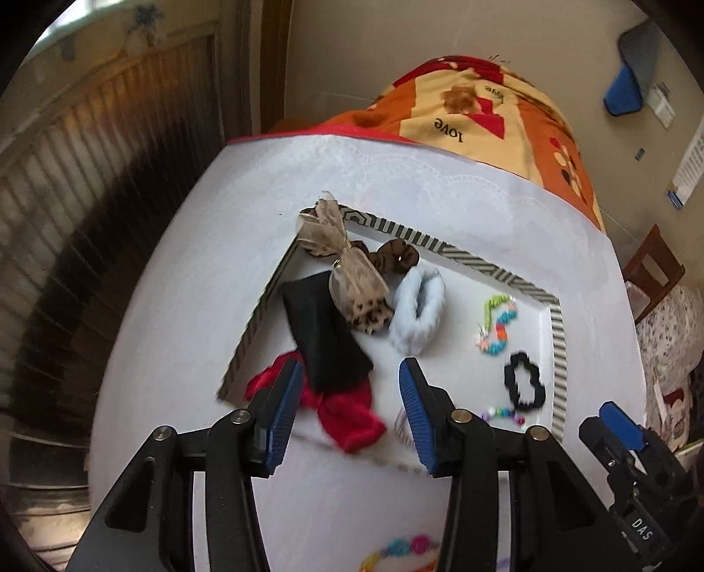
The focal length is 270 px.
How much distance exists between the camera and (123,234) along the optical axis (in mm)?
279

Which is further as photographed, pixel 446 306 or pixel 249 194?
pixel 249 194

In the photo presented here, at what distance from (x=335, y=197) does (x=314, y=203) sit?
0.026 metres

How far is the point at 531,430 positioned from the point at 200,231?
33.4cm

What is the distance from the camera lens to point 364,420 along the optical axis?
0.618 ft

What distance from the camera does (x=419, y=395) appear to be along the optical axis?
3.56 inches

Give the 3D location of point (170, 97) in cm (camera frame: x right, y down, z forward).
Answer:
(-27.8, -30.1, 25.6)

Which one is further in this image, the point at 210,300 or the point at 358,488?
the point at 210,300

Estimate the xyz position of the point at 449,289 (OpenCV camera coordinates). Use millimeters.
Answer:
(110, -6, 294)

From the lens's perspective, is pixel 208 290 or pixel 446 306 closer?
pixel 208 290

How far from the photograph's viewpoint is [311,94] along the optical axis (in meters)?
0.553

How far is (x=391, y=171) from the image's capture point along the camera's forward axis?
32.2cm

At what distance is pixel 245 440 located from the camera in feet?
0.222

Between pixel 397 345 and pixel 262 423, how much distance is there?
18.0cm

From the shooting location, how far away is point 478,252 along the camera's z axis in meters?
0.318

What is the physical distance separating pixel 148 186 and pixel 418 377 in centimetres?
44.2

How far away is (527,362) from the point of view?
25.3 cm

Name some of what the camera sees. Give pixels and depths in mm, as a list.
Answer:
- tray [555,348]: 258 mm
- white-covered counter [185,317]: 227 mm
- red scrunchie [348,414]: 192 mm
